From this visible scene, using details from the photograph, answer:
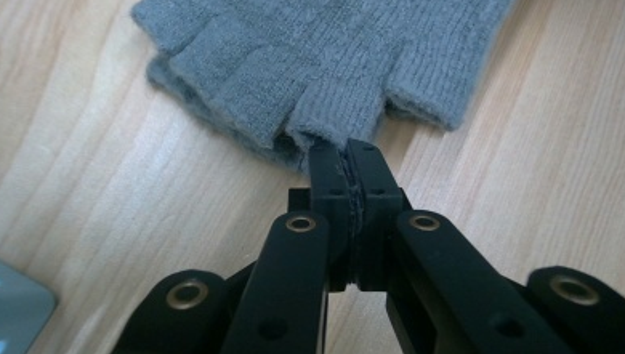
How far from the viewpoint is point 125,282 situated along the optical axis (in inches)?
4.69

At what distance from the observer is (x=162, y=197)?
0.126 meters

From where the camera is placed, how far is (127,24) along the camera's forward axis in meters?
0.140

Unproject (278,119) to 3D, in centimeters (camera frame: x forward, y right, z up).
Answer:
(11.8, -1.2, 1.9)

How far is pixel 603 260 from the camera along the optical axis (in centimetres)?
13.5

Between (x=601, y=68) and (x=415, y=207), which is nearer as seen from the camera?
(x=415, y=207)

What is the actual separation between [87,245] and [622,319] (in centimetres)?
14.3

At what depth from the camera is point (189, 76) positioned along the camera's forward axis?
0.407 feet

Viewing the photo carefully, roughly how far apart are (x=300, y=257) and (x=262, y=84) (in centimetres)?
7.9

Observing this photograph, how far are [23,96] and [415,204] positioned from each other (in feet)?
0.503

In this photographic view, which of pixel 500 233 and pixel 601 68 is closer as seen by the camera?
pixel 500 233

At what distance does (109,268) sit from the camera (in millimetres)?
120

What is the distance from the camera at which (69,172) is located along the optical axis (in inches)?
4.94

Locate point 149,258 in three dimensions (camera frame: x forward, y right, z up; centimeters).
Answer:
(12.1, -5.7, -2.8)

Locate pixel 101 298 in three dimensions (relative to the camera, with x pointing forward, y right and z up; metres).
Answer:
(0.117, -0.071, -0.041)

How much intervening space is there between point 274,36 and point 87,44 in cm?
7.4

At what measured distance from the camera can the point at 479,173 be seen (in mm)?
138

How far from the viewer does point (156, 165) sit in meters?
0.129

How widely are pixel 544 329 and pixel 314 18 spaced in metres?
0.127

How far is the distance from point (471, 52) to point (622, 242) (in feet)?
0.321
